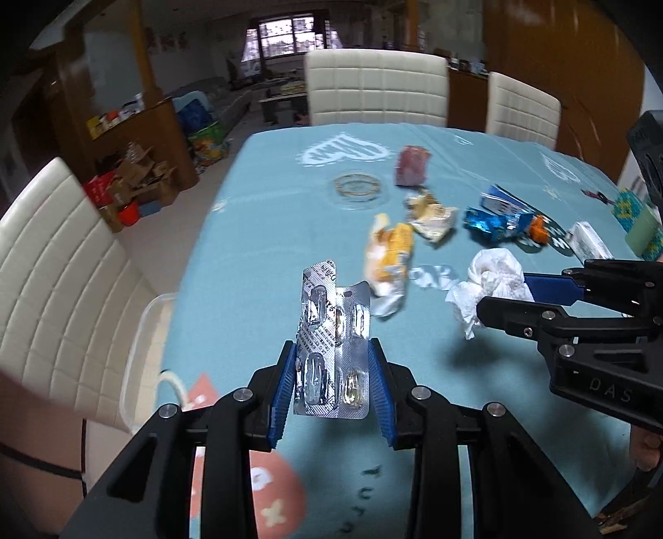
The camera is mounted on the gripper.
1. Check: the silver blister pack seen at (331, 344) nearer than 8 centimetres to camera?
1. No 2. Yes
1
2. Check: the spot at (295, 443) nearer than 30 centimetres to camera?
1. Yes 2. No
1
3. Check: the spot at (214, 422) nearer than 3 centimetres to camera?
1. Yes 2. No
2
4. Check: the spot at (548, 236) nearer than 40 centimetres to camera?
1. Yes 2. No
1
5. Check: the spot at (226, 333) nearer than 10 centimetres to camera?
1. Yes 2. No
2
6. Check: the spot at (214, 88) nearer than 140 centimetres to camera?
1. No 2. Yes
1
